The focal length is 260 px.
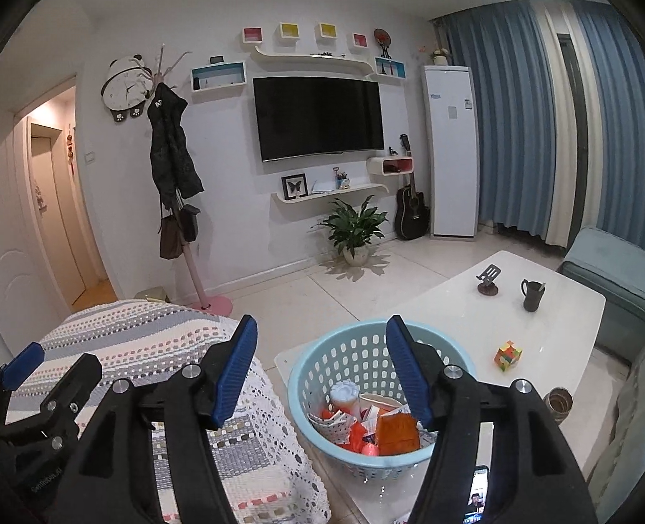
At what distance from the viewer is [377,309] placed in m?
1.526

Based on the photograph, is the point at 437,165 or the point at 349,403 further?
the point at 437,165

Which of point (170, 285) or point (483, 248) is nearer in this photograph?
point (170, 285)

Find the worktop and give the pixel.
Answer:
(545, 334)

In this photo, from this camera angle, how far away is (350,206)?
2.116 meters

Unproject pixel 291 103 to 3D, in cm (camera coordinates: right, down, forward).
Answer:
(-22.2, -113.3, 157.7)

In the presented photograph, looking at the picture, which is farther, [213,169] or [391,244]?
[391,244]

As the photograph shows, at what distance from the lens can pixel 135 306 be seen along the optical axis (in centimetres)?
37.4

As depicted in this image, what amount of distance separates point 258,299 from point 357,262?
81.6 centimetres

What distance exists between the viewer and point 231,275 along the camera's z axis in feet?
6.167

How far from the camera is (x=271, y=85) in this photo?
1.463 metres

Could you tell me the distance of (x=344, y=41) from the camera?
62.48 inches

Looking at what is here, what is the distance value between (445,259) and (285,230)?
1335mm

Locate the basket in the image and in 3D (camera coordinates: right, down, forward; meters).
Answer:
(324, 363), at (0.003, 0.172, 0.411)

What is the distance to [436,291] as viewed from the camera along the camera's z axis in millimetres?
922

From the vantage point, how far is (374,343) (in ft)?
1.445

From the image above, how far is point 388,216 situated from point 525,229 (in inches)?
55.97

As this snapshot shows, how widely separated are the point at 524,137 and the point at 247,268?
8.813 feet

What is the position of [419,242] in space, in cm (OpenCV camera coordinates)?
(93.2, -18.8, 234.9)
